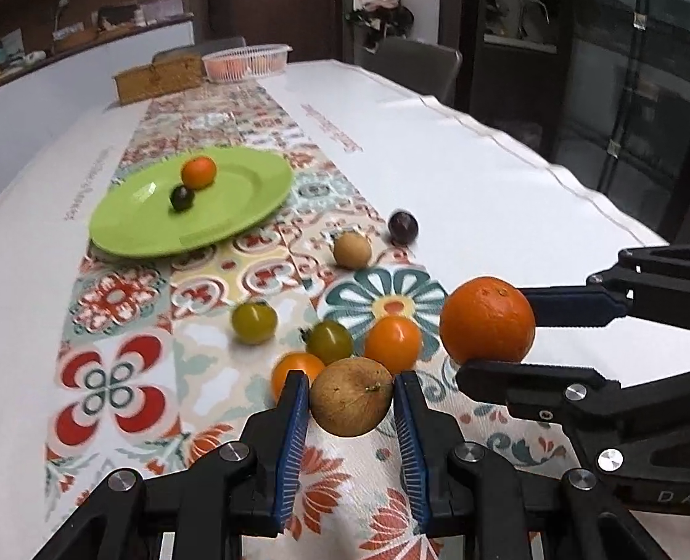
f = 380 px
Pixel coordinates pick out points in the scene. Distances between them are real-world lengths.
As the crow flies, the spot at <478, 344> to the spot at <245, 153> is 383 millimeters.
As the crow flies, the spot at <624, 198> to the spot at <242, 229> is 1376 millimeters.
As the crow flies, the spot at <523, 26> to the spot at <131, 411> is 3229 millimeters.
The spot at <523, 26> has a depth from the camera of 2200 millimeters.
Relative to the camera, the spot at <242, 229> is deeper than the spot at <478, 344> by 198 millimeters.
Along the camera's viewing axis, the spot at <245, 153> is 429 millimeters out.
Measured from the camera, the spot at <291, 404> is 105 millimeters away.
